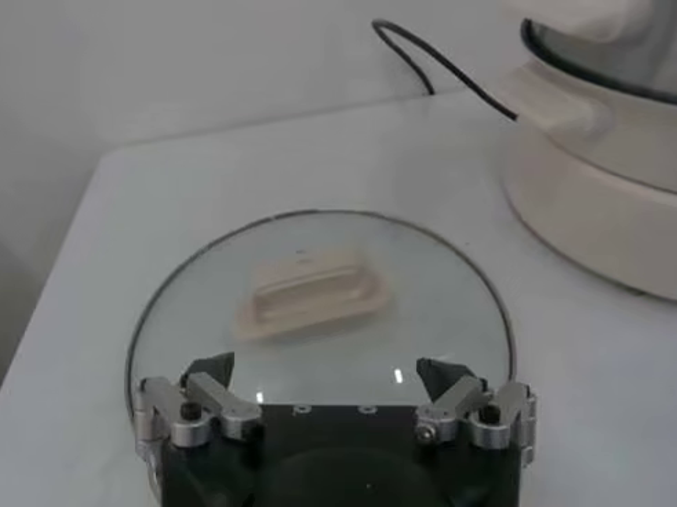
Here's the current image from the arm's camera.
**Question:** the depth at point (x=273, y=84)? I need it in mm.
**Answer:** 580 mm from the camera.

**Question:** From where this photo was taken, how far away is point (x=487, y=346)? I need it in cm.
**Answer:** That's 32.4 cm.

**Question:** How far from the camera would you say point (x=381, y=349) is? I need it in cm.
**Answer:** I'd say 32.8 cm.

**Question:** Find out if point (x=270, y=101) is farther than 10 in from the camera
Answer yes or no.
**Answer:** Yes.

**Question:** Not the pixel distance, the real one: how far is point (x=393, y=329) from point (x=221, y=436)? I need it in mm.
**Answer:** Close to 204 mm.

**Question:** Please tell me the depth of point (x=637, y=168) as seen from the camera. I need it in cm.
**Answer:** Roughly 30.7 cm from the viewpoint.

